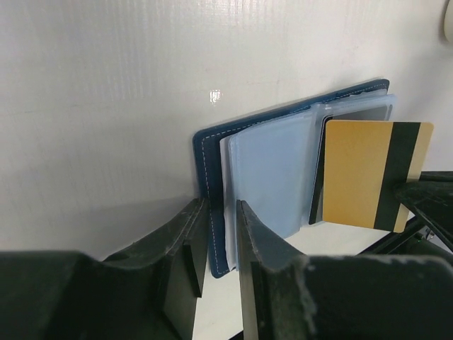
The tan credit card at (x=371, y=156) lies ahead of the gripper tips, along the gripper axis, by 0.03 m.
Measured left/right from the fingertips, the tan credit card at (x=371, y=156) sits 0.09 m right.
